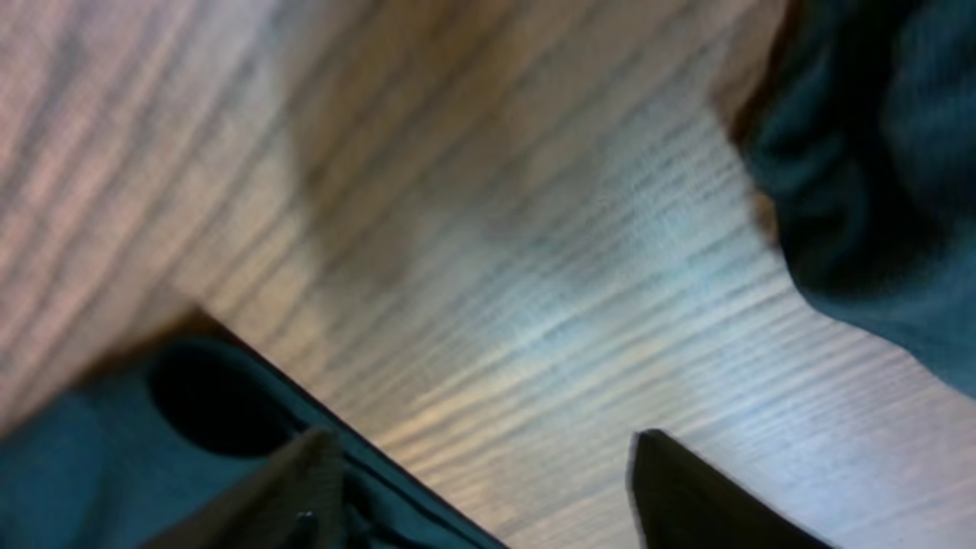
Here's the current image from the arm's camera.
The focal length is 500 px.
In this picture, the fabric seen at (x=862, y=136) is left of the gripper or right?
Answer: In this image, the fabric seen at (x=862, y=136) sits on the gripper's right.
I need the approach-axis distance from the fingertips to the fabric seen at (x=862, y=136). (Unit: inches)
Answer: Measured along the approach axis, the fingertips are short of the fabric seen at (x=862, y=136) by 0.8 in.
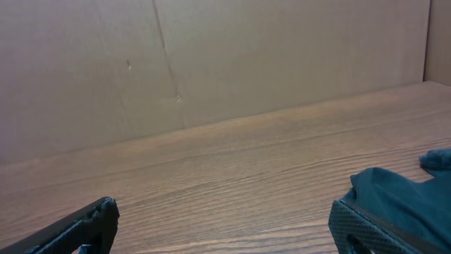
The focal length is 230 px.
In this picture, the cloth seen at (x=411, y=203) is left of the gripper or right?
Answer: In this image, the cloth seen at (x=411, y=203) sits on the gripper's right.
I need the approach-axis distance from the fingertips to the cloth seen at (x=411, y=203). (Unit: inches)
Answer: Measured along the approach axis, the fingertips are short of the cloth seen at (x=411, y=203) by 5.0 in.
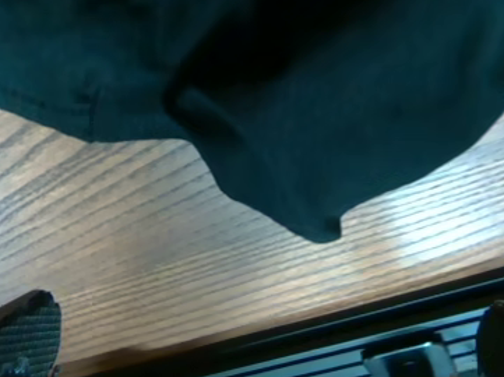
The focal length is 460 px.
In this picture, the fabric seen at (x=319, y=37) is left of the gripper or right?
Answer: In this image, the fabric seen at (x=319, y=37) sits on the gripper's right.
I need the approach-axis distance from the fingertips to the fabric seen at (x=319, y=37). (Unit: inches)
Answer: Measured along the approach axis, the fingertips are short of the fabric seen at (x=319, y=37) by 2.4 in.
